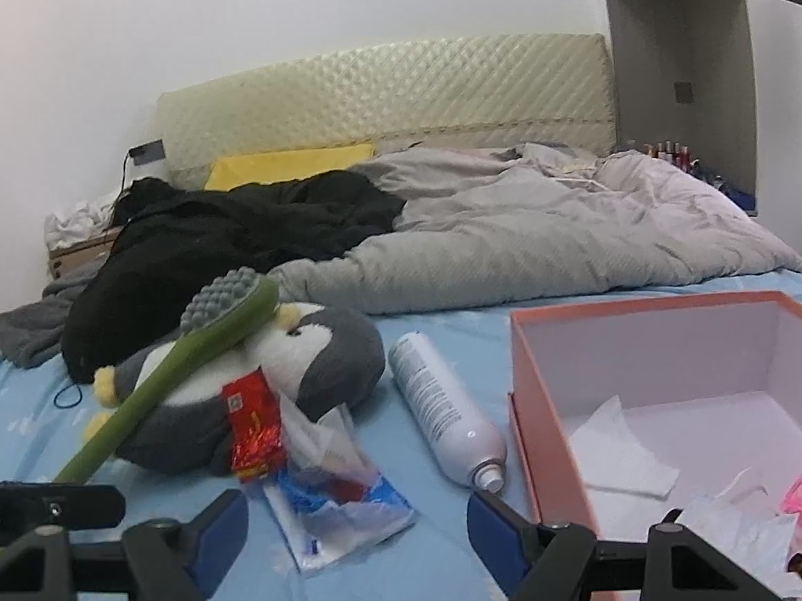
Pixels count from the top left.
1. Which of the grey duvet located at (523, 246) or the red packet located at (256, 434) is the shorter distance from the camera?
The red packet
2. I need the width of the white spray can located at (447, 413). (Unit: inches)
Around 2.2 in
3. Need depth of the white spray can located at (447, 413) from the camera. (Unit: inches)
Around 17.3 in
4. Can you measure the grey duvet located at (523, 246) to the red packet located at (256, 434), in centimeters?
Around 45.6 cm
